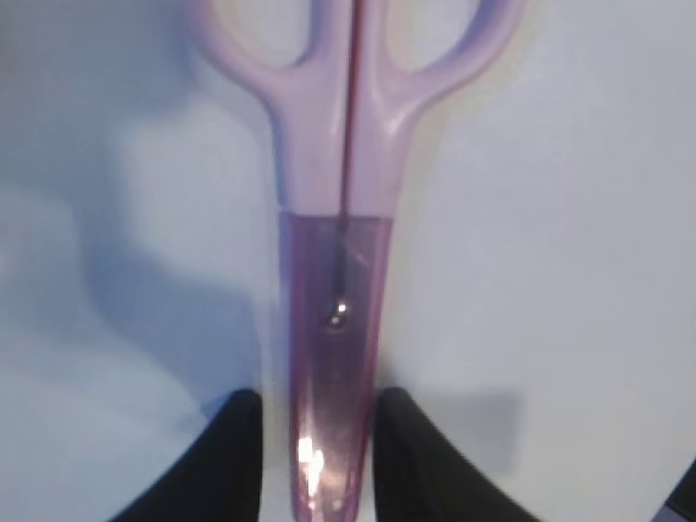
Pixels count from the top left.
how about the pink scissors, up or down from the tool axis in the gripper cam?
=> Up.
